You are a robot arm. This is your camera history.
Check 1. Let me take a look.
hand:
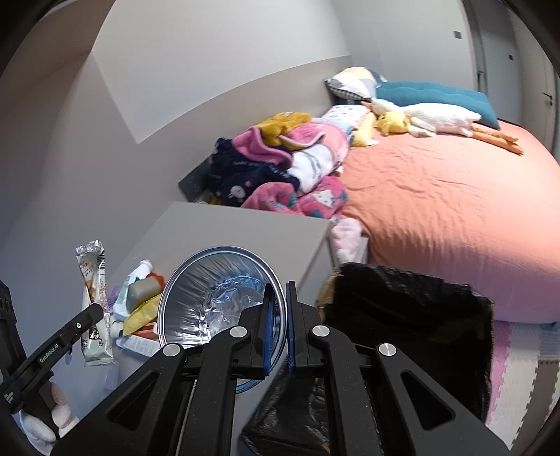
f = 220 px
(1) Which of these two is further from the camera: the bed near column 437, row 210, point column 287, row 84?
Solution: point column 287, row 84
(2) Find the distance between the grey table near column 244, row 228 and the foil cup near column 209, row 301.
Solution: 0.273 m
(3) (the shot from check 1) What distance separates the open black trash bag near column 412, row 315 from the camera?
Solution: 0.351 m
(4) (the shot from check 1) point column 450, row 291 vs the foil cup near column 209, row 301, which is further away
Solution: point column 450, row 291
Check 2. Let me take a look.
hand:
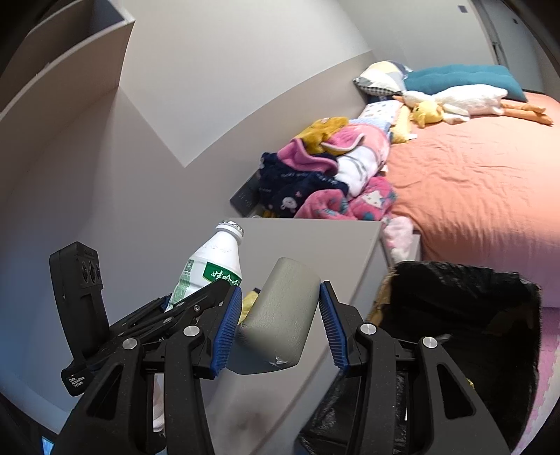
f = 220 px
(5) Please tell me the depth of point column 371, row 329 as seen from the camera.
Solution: 0.073 m
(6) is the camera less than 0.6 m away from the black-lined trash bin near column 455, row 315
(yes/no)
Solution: yes
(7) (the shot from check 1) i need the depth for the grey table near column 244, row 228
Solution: 0.403 m
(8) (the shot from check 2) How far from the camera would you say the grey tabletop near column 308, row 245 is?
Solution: 0.396 m
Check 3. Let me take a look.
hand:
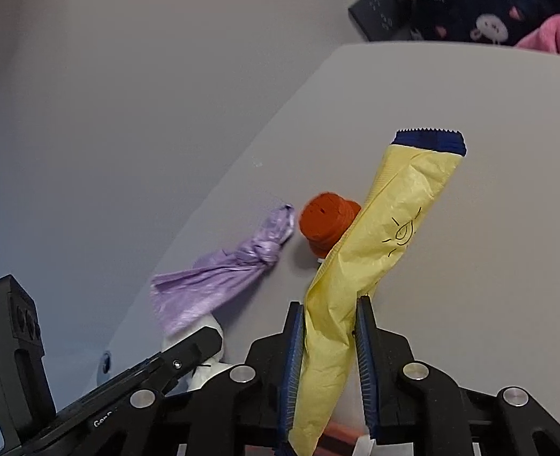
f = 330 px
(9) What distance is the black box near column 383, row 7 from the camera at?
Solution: 0.407 m
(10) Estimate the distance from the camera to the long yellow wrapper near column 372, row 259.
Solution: 0.114 m
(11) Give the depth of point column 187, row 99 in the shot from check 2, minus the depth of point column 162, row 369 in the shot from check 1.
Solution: 0.486 m
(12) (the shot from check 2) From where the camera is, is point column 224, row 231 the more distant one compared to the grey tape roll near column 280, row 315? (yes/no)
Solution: yes
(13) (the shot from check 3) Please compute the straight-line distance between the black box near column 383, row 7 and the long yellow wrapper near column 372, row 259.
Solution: 0.474 m
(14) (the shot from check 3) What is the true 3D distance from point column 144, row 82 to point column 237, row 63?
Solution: 0.118 m
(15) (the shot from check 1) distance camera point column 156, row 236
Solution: 0.509 m
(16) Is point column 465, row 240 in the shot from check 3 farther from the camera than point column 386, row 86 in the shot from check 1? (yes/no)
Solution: no
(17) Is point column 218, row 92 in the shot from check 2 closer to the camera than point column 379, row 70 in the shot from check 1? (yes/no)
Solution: yes
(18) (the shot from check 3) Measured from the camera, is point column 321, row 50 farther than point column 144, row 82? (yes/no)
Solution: yes
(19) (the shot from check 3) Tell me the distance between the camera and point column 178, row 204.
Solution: 0.418 m
